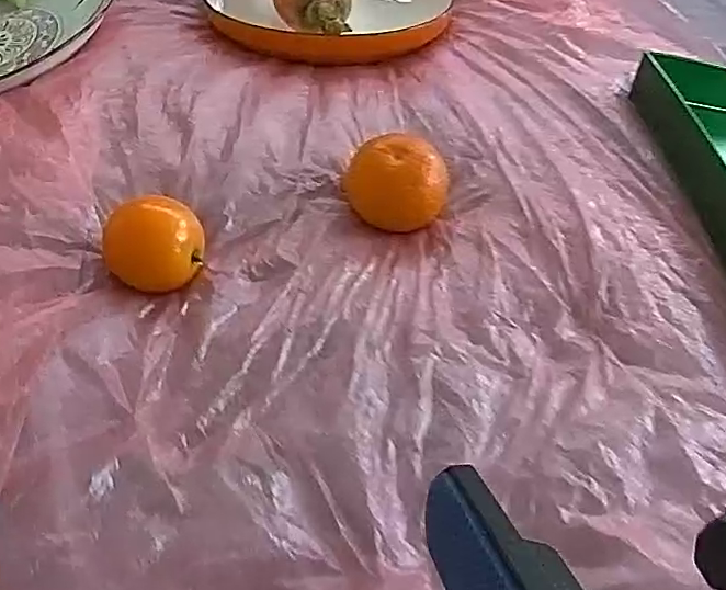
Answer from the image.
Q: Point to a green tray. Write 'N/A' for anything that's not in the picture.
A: [706, 165]
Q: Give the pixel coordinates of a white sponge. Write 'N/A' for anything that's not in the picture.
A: N/A
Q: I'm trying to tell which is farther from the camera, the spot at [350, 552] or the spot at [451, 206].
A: the spot at [451, 206]
